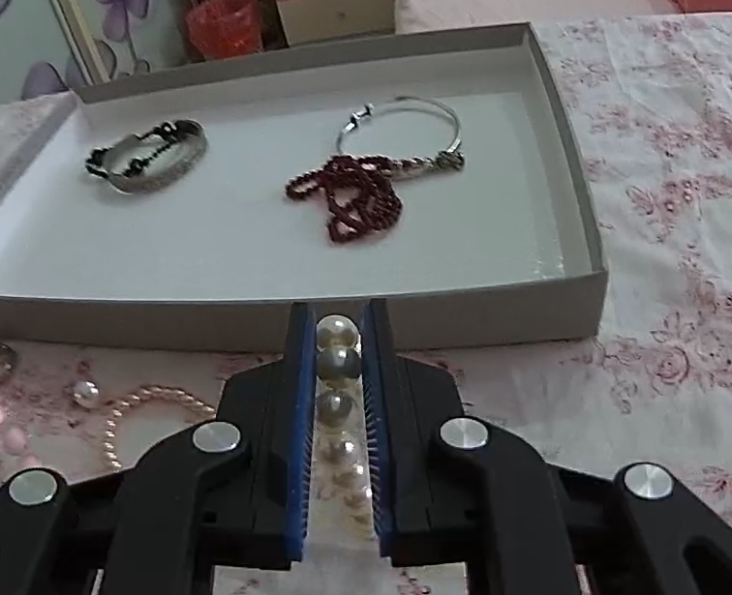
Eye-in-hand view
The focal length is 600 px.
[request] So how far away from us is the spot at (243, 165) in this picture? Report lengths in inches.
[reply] 13.0
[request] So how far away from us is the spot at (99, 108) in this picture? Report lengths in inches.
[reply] 15.4
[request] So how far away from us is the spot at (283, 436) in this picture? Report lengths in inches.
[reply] 3.2
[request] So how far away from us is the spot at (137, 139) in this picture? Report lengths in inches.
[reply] 14.4
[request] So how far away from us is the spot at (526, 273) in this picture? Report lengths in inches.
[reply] 9.4
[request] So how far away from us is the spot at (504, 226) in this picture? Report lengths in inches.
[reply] 10.2
